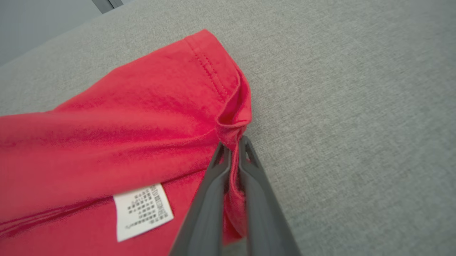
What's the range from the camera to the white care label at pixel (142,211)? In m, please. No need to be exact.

0.09 m.

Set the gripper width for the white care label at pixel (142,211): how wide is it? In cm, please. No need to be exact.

3 cm.

